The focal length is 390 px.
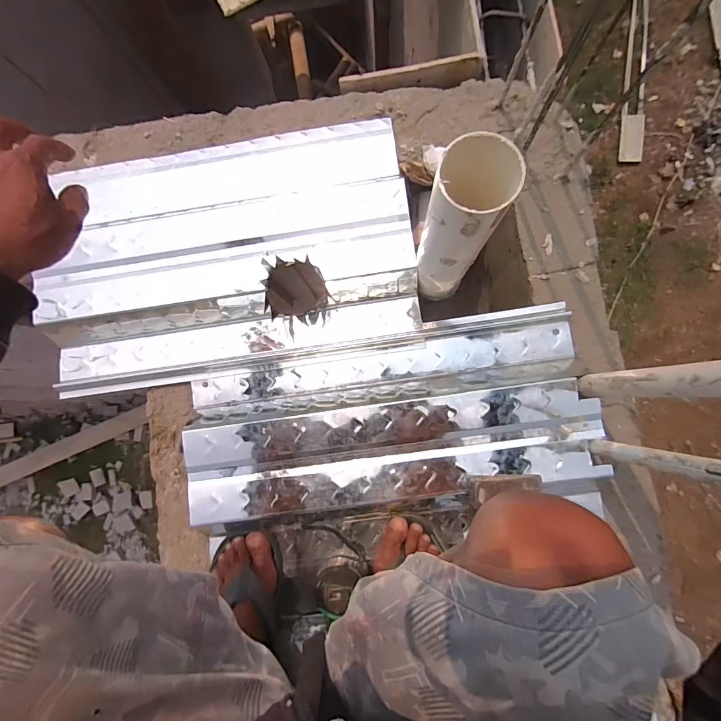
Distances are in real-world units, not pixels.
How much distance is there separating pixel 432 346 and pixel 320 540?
34.6 cm

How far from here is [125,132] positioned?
2.178 feet

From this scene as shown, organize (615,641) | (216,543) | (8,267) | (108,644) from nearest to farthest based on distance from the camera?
(615,641) < (108,644) < (8,267) < (216,543)

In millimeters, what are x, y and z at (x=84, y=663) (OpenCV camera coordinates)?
(-153, 168, 214)

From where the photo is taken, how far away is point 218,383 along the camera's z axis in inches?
24.47

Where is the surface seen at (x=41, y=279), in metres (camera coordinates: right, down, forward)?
(-0.482, -0.123, 0.584)

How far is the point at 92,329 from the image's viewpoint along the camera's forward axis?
622mm

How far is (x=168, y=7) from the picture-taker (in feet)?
5.955

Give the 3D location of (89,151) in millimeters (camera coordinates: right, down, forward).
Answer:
(-468, -361, 665)

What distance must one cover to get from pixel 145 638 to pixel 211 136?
2.298 feet

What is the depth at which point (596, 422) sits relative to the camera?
1.751 feet

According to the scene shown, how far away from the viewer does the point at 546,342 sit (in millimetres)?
587

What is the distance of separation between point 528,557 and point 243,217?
1.898 feet

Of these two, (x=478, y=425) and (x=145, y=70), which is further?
(x=145, y=70)

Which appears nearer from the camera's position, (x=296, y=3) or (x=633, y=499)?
(x=633, y=499)

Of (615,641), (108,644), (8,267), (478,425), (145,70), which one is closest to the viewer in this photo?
(615,641)

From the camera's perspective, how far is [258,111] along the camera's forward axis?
0.646 metres

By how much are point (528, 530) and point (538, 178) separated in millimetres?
579

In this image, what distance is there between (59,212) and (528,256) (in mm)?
578

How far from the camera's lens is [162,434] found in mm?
622

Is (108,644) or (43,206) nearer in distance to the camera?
(108,644)

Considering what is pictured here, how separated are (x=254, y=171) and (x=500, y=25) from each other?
64.1 cm

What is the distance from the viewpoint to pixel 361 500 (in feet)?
1.790
